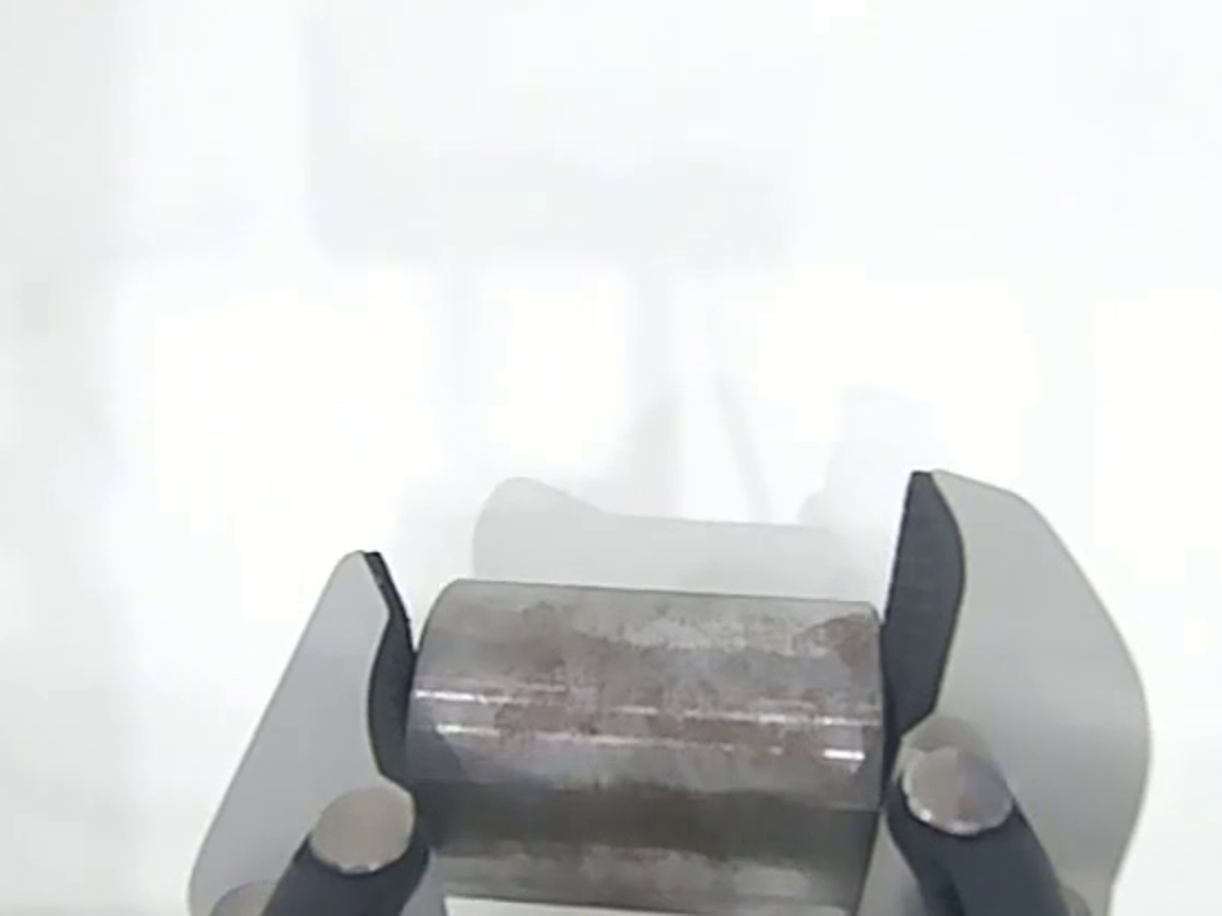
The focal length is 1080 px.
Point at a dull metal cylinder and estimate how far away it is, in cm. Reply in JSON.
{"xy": [599, 744], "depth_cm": 10.8}
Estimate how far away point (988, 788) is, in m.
0.085
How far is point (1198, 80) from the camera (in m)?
0.128
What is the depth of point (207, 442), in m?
0.149
